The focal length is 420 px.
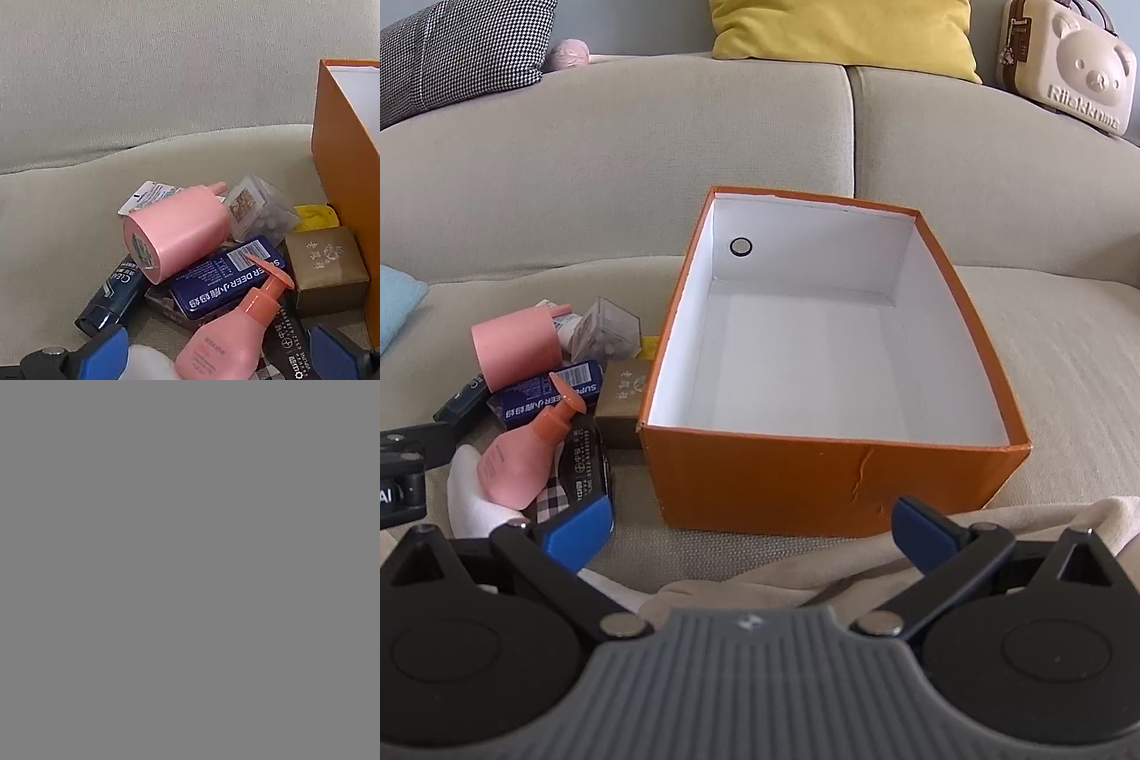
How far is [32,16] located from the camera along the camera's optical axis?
52.2 centimetres

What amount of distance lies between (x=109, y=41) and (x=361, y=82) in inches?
13.14

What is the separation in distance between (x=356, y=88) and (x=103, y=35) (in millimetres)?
341

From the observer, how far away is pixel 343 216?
361mm

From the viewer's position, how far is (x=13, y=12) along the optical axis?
518mm

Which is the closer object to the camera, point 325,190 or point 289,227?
point 289,227

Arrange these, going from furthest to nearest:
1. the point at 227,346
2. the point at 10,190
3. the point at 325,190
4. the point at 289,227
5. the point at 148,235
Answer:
the point at 10,190 > the point at 325,190 > the point at 289,227 > the point at 148,235 > the point at 227,346

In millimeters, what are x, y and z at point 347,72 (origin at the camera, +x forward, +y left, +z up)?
(391, -158, 123)

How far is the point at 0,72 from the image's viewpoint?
53.9cm

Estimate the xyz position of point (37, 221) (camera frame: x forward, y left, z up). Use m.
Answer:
(0.456, 0.179, -0.034)

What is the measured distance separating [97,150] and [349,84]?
1.144 ft

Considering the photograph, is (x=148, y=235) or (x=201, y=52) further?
(x=201, y=52)

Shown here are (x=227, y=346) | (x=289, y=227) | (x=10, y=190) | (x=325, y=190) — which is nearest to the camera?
(x=227, y=346)

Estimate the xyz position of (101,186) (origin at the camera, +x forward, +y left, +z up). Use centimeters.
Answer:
(49.2, 10.7, 0.6)

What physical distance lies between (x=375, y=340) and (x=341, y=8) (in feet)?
1.56

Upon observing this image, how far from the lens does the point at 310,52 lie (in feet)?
1.82

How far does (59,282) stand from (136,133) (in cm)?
26.2

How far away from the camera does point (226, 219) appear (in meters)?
0.31

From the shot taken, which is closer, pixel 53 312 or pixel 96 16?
pixel 53 312

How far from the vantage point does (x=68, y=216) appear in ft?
1.49

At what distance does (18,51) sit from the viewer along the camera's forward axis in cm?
53.3

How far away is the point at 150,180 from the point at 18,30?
11.86 inches

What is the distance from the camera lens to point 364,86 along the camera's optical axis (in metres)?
0.40
